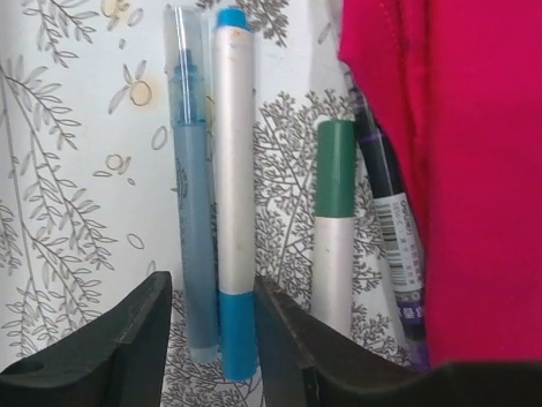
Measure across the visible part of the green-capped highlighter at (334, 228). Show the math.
Real size: about 1.2 cm
Endpoints: (314, 227), (354, 229)
Size in pixels = sqrt((354 - 314)^2 + (229 - 227)^2) = 40 px
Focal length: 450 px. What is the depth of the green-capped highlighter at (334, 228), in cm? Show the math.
Depth = focal length * real size / size in pixels = 450 * 1.2 / 40 = 13.5 cm
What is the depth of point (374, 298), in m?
0.151
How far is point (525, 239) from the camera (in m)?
0.121
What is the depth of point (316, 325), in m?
0.098
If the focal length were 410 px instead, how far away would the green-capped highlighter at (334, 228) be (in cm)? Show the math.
Depth = focal length * real size / size in pixels = 410 * 1.2 / 40 = 12.3 cm
